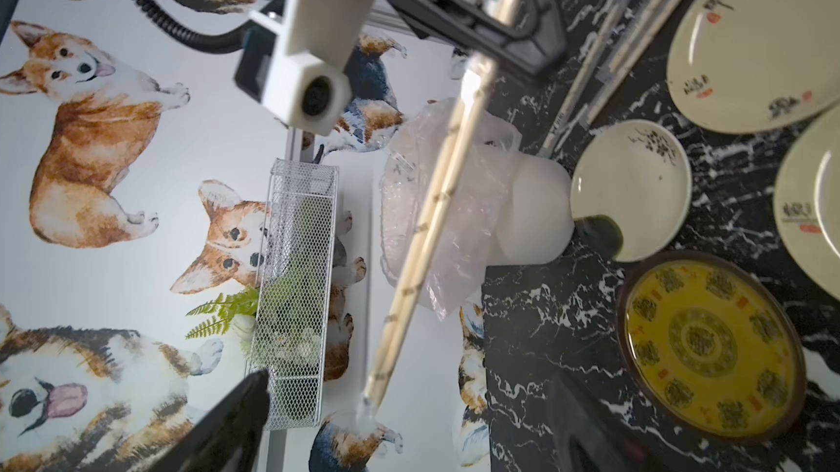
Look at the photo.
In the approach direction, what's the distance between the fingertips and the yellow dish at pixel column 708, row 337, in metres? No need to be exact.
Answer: 0.15
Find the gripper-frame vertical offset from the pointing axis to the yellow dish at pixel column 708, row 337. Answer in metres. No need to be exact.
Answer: 0.14 down
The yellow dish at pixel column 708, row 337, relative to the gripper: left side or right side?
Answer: right
